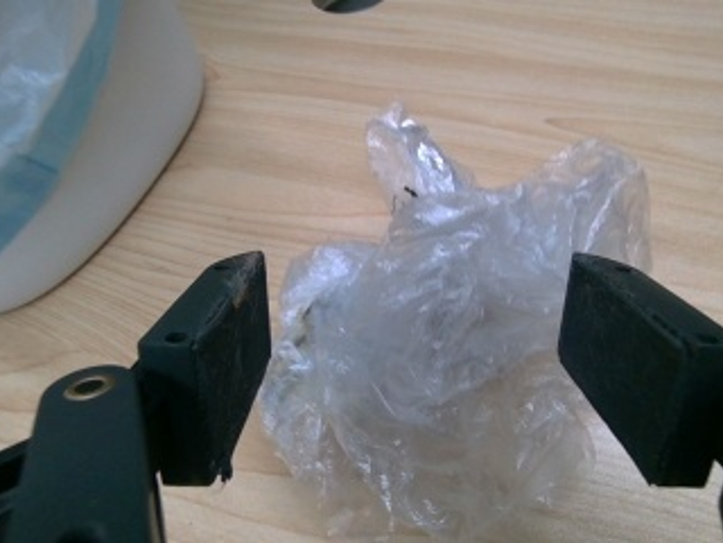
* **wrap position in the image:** (441, 374)
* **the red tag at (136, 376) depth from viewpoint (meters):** no red tag in view
